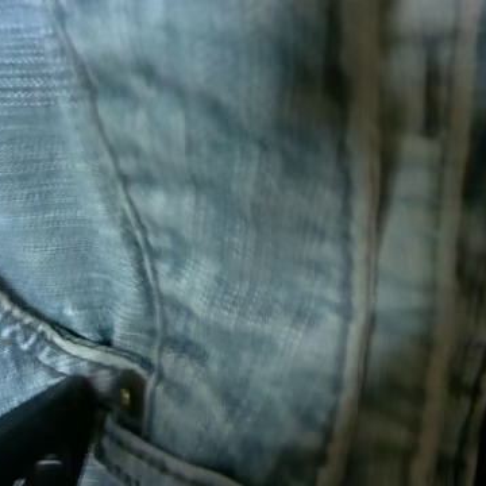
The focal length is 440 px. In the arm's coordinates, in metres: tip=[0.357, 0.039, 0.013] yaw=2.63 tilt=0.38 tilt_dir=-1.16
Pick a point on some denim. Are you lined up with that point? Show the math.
Denim: at (227, 197)
Where the gripper would land: (272, 391)
Offset right in the picture ≈ -0.011 m
Offset up in the picture ≈ 0.043 m
Picture right, in the arm's axes = (cos(yaw), sin(yaw)) = (cos(2.63), sin(2.63)) = (-0.872, 0.490)
Picture up, in the arm's axes = (-sin(yaw), cos(yaw)) = (-0.490, -0.872)
Move = offset right × picture right + offset up × picture up = -0.011 × (-0.872, 0.490) + 0.043 × (-0.490, -0.872) = (-0.011, -0.043) m
Target = tip + move = (0.357, 0.039) + (-0.011, -0.043) = (0.346, -0.004) m
Length of the move = √((-0.011)² + (-0.043)²) = 0.044 m
Lined up (within 0.02 m)? 0.044 ≥ 0.02, so no
